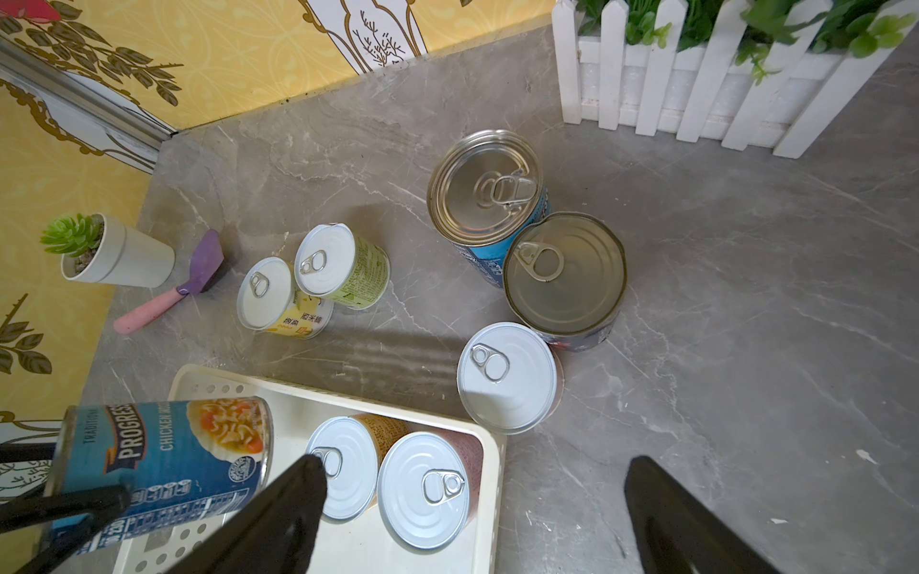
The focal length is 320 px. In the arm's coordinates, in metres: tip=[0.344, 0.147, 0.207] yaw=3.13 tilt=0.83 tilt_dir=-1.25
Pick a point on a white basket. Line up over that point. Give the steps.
White basket: at (355, 545)
Going straight down, the gripper lands at: (549, 426)
Offset right in the image ≈ -0.187 m
Offset up in the image ≈ -0.104 m
Image right, in the arm's axes = (cos(yaw), sin(yaw)) = (cos(3.13), sin(3.13)) = (-1.000, 0.012)
Image up, in the arm's axes = (-sin(yaw), cos(yaw)) = (-0.012, -1.000)
Move = offset right × image right + offset up × image up = -0.187 × (-1.000, 0.012) + (-0.104) × (-0.012, -1.000) = (0.188, 0.102) m
Goal = tip + move = (0.344, 0.147) + (0.188, 0.102) = (0.532, 0.249) m
Distance to move = √(0.188² + 0.102²) = 0.214 m
Lined up before moving (within 0.02 m)? 0.214 ≥ 0.02, so no
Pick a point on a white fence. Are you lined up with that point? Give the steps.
White fence: at (687, 94)
Going straight down, the gripper lands at: (549, 426)
Offset right in the image ≈ 0.132 m
Offset up in the image ≈ 0.245 m
Image right, in the arm's axes = (cos(yaw), sin(yaw)) = (cos(3.13), sin(3.13)) = (-1.000, 0.012)
Image up, in the arm's axes = (-sin(yaw), cos(yaw)) = (-0.012, -1.000)
Move = offset right × image right + offset up × image up = 0.132 × (-1.000, 0.012) + 0.245 × (-0.012, -1.000) = (-0.135, -0.243) m
Goal = tip + move = (0.344, 0.147) + (-0.135, -0.243) = (0.209, -0.096) m
Distance to move = √((-0.135)² + (-0.243)²) = 0.278 m
Lined up (within 0.02 m)? 0.278 ≥ 0.02, so no
